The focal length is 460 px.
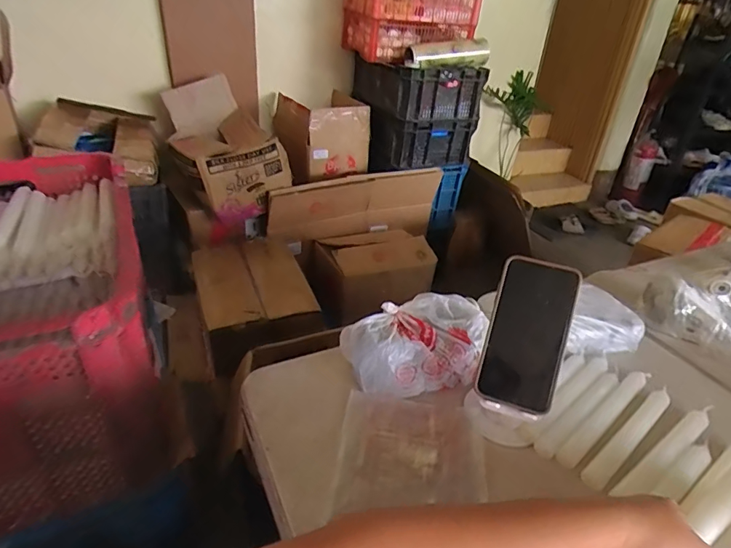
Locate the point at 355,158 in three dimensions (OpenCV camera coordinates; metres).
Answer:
(-0.044, -0.502, 1.981)

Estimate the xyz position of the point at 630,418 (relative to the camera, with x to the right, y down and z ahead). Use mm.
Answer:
(322, 176, 553)

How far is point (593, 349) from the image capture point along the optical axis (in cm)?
65.5

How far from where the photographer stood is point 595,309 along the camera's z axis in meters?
0.675

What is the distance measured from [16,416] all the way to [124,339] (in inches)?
5.13

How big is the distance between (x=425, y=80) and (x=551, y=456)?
162.4 cm

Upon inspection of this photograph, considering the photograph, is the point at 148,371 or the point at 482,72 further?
the point at 482,72

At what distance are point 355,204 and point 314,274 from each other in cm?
40.6

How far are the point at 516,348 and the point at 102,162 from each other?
83.4 centimetres

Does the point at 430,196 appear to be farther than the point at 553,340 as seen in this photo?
Yes

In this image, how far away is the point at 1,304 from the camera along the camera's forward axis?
2.214 feet

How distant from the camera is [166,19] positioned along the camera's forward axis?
228.6cm

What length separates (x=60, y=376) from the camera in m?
0.466

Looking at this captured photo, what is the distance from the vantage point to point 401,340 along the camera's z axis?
55.2 cm

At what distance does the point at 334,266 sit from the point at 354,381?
101.8cm

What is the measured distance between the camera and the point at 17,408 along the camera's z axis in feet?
1.529

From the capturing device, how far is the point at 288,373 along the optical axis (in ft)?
1.899

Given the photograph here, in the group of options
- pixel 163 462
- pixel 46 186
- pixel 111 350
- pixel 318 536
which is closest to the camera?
pixel 318 536

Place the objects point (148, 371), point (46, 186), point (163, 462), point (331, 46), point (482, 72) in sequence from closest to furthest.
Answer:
point (148, 371), point (163, 462), point (46, 186), point (482, 72), point (331, 46)

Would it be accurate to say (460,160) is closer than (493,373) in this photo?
No

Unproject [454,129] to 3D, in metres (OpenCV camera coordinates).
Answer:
(0.381, -0.620, 1.955)

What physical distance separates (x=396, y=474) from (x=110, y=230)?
1.872 ft

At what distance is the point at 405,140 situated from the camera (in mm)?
1901
